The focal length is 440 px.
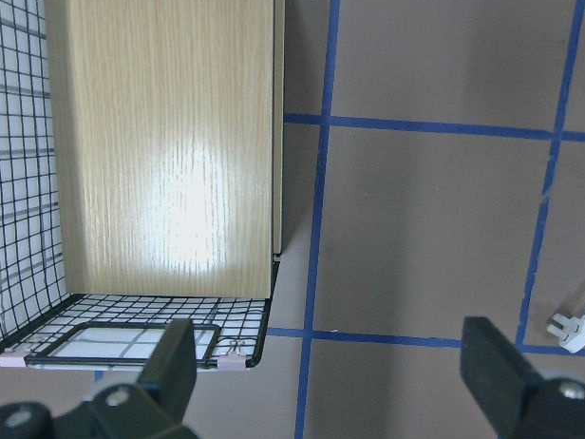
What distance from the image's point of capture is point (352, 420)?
1.648 feet

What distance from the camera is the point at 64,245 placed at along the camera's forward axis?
42.5 centimetres

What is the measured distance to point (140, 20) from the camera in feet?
1.27

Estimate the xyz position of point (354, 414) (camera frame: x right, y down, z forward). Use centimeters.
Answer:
(7.1, 22.4, 50.2)

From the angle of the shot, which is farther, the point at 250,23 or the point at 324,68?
the point at 324,68

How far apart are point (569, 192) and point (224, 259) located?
373mm

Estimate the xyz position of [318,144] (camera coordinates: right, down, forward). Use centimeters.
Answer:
(2.8, -7.9, 46.8)

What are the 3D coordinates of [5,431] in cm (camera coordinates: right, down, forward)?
(-5.8, 4.3, 8.8)

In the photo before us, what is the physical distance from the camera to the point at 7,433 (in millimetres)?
87

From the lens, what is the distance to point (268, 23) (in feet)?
1.36

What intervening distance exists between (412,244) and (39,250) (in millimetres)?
376

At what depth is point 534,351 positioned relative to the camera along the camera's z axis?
488mm

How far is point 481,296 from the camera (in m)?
0.48

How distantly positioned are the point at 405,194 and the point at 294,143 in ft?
0.43

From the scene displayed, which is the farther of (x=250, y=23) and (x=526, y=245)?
(x=526, y=245)

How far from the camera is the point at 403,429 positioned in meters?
0.50

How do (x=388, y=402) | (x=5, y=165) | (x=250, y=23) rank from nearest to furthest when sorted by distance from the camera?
(x=5, y=165)
(x=250, y=23)
(x=388, y=402)

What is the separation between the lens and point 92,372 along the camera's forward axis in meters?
0.49

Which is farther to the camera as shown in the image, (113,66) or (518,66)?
(518,66)

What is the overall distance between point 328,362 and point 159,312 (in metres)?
0.20

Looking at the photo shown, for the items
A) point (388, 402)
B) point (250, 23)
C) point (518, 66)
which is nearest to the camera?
point (250, 23)

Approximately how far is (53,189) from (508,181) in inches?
18.36

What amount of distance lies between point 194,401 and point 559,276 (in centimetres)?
43.1
